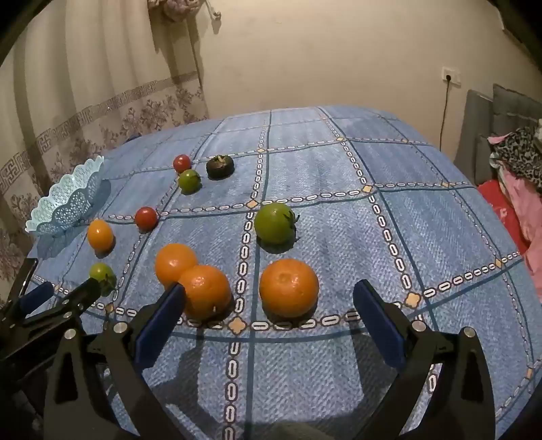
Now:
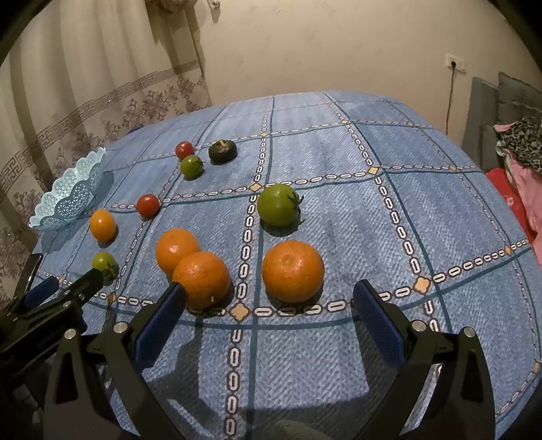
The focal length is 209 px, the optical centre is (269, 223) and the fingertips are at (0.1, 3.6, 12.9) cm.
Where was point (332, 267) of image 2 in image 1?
[326, 284]
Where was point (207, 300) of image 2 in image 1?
[208, 310]
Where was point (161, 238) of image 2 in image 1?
[160, 252]
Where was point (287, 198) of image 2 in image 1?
[283, 217]
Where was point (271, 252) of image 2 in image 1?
[268, 269]
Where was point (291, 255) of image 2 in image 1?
[287, 273]
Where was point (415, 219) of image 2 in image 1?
[407, 236]
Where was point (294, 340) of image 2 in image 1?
[290, 353]
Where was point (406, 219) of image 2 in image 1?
[398, 237]
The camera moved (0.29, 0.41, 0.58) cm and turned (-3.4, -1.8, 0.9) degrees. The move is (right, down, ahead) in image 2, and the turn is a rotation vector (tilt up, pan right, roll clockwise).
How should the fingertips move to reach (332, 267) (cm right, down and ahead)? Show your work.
Same point in image 1: (326, 284)
Lens distortion: small
Without the rotation = (326, 284) rotated by (3.4, 1.8, -0.9) degrees = (333, 270)
Parallax in y = 270 - 267 = 3 px, too small to triangulate
Depth by eye: about 13.8 cm
Right of the camera: about 4.4 cm
Down from the camera: about 3.1 cm
Offset = (right, down, depth) - fingertips = (4.4, 3.1, 13.8) - (0.1, 3.6, 12.9) = (4.3, -0.5, 0.9) cm
Between the fingers? maybe
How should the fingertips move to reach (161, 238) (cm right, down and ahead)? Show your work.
Same point in image 1: (160, 252)
Lens distortion: too large to triangulate
Depth by eye: about 14.7 cm
Right of the camera: about -8.4 cm
Down from the camera: about 1.2 cm
Offset = (right, down, depth) - fingertips = (-8.4, 1.2, 14.7) - (0.1, 3.6, 12.9) = (-8.5, -2.4, 1.8) cm
Between the fingers? no
